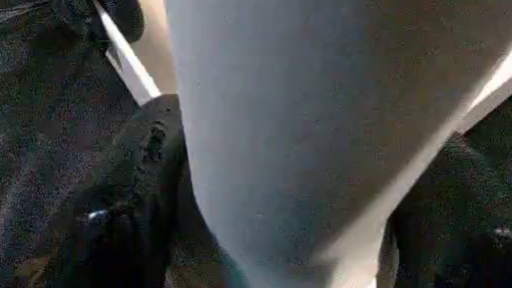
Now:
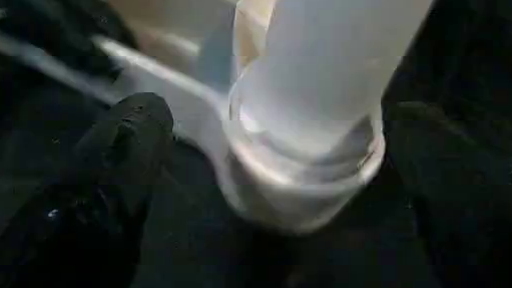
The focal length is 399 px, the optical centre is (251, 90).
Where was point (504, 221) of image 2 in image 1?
on the gripper
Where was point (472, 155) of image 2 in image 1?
on the gripper
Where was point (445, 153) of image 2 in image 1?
on the gripper
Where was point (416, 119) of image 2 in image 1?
on the gripper
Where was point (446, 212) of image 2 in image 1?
on the gripper
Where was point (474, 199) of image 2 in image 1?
on the gripper
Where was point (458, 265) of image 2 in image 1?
on the gripper
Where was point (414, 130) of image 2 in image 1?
on the gripper
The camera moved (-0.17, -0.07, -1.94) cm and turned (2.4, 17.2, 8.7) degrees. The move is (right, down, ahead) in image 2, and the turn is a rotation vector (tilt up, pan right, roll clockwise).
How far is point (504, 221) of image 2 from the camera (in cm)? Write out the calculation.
Same point in image 1: it moves with the camera, so can't triangulate
Estimated depth ~ 6.2 cm
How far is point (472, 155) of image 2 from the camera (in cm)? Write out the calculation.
Same point in image 1: it moves with the camera, so can't triangulate
Estimated depth ~ 7.3 cm
